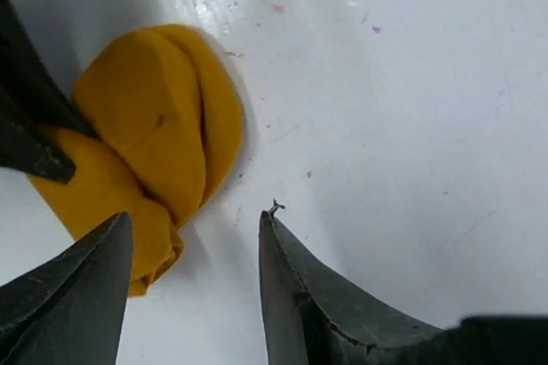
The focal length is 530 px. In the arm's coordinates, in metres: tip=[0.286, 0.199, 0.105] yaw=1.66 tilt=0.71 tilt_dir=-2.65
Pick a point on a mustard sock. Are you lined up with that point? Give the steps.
Mustard sock: pixel (158, 99)
Going straight down, the gripper lands at: (271, 156)
Gap right in the image ≈ -0.049 m
Gap up in the image ≈ 0.026 m
Image right, in the arm's axes = (cos(yaw), sin(yaw)) = (cos(1.66), sin(1.66)) = (-0.089, 0.996)
Image up, in the arm's axes = (-sin(yaw), cos(yaw)) = (-0.996, -0.089)
Move = gap right × image right + gap up × image up = -0.049 × (-0.089, 0.996) + 0.026 × (-0.996, -0.089) = (-0.022, -0.051) m
Goal = tip + move = (0.286, 0.199) + (-0.022, -0.051) = (0.264, 0.148) m
Distance to move = √((-0.022)² + (-0.051)²) = 0.056 m
Lined up (within 0.02 m)? 0.056 ≥ 0.02, so no
